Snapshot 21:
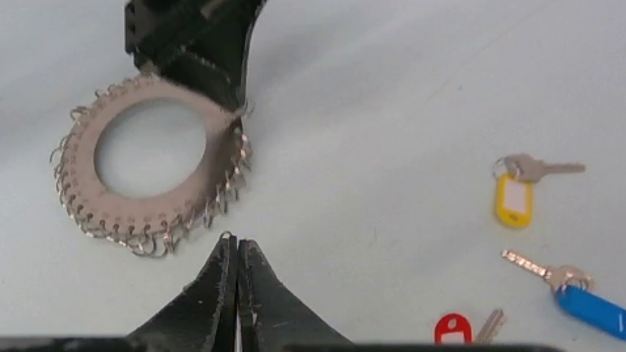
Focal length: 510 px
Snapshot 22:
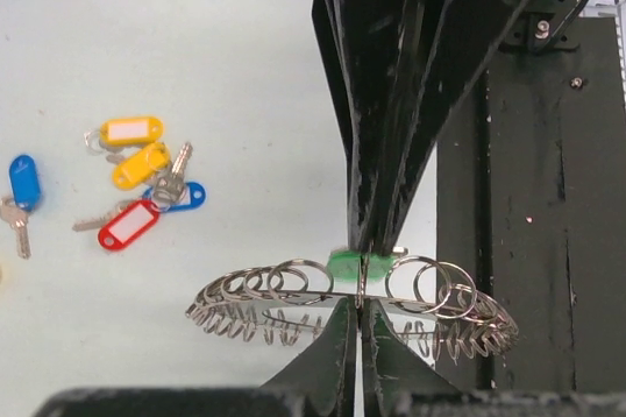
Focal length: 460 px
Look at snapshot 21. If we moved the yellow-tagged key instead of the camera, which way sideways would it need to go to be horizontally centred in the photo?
Left.

